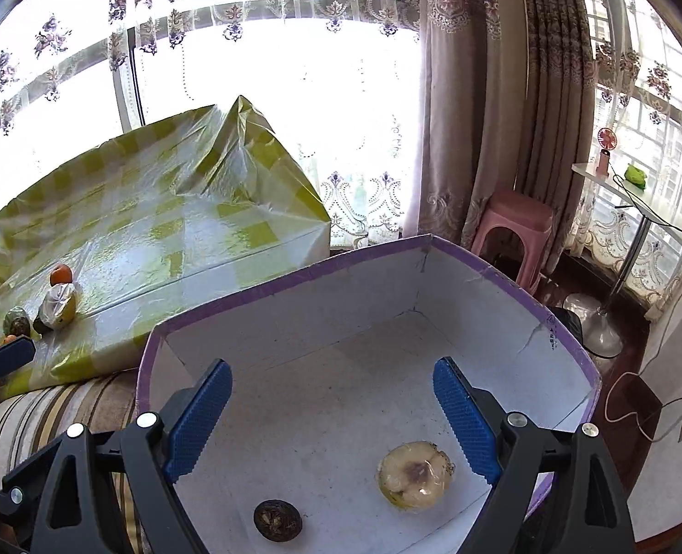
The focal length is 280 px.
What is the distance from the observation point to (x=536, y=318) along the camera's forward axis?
0.700 feet

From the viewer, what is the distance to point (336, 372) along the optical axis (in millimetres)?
299

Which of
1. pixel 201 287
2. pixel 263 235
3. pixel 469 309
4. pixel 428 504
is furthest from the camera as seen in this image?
pixel 263 235

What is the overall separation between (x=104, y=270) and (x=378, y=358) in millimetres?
383

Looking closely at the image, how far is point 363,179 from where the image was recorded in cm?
106.0

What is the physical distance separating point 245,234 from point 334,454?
0.261 meters

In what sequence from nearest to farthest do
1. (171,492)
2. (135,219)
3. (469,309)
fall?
(171,492)
(469,309)
(135,219)

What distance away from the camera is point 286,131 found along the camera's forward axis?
79.9 cm

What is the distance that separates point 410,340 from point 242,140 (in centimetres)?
36.6

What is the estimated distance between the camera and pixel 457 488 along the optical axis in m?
0.187

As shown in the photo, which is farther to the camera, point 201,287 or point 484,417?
point 201,287

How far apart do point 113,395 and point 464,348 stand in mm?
370

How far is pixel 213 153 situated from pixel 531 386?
555mm

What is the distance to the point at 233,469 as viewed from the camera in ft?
0.680

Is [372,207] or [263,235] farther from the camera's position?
[372,207]

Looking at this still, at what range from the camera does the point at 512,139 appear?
37.86 inches

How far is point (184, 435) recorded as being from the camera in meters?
0.065

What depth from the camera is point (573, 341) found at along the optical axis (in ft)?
0.571

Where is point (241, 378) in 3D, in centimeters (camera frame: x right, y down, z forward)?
(-11.2, 11.3, 28.9)

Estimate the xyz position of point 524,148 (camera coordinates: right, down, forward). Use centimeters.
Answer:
(90.4, -63.8, 107.2)

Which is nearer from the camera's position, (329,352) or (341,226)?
(329,352)

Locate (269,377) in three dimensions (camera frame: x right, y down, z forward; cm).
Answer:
(-7.9, 11.1, 29.4)

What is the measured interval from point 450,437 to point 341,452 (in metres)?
0.107
